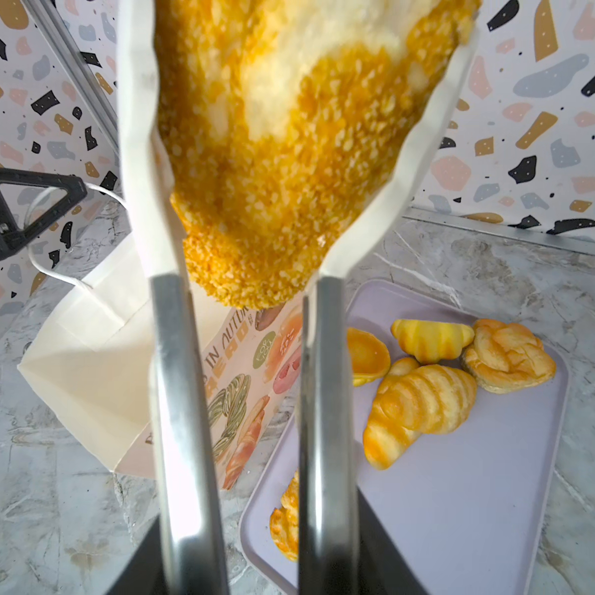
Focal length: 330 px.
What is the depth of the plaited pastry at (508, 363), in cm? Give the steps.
True size ~ 7.7 cm
Edges: (504, 393), (515, 324)
Size in the image = sqrt((515 - 504)**2 + (393 - 324)**2) = 70 px
Distance = focal length * true size / size in the image = 330 * 7.7 / 70 = 36.3 cm
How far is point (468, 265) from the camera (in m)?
0.503
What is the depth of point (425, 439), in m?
0.399
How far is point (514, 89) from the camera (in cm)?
40.2
